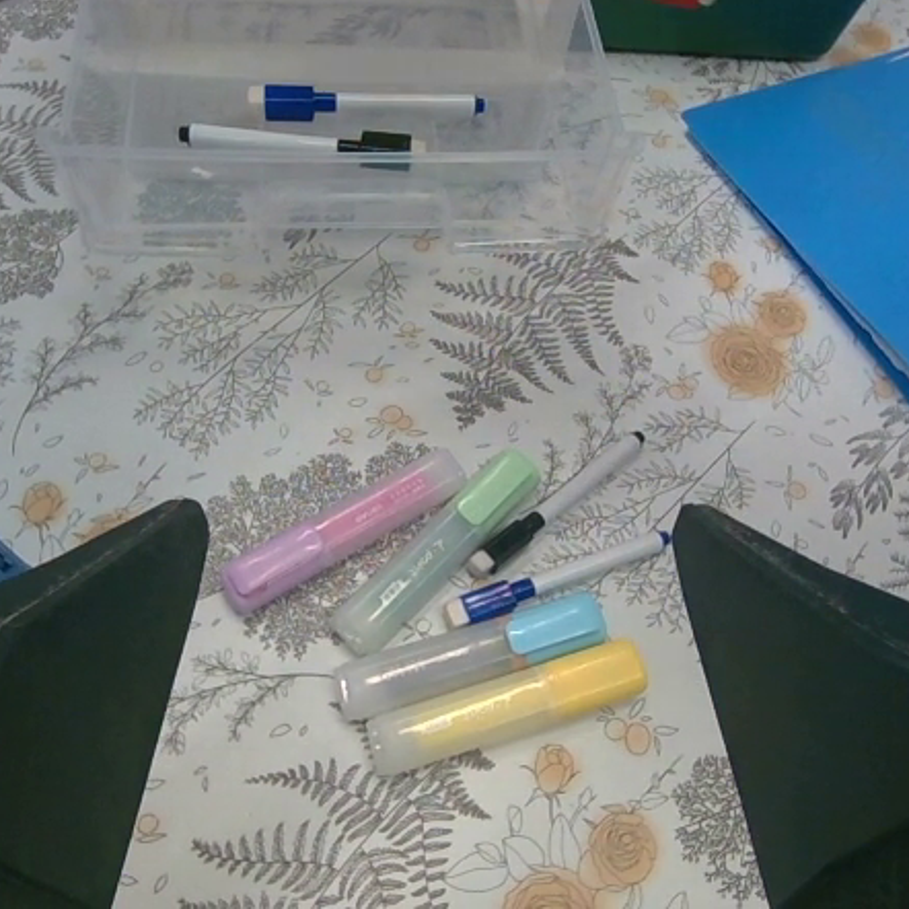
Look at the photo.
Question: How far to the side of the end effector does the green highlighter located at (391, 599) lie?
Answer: Left by 0.9 in.

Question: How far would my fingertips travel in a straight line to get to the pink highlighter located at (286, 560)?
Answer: 8.2 in.

